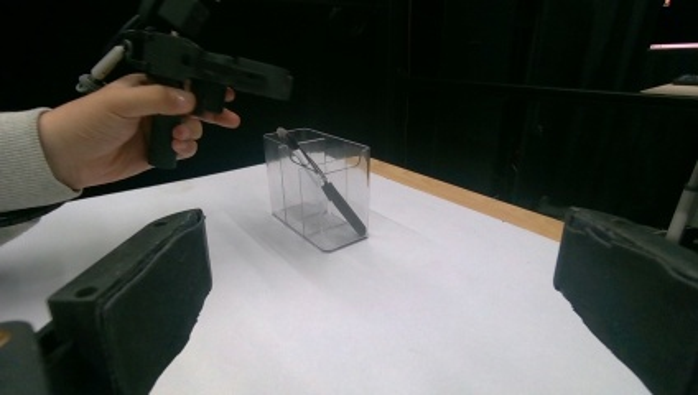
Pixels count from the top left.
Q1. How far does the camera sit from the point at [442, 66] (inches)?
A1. About 58.8 inches.

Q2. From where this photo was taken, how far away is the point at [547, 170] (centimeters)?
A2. About 198.9 centimeters.

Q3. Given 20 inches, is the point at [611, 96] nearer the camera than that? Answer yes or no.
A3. No.

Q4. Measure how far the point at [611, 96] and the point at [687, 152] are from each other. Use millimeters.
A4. About 1012 millimeters.

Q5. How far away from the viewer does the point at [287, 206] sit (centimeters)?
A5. About 40.9 centimeters.

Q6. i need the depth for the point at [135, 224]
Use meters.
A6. About 0.429 meters.

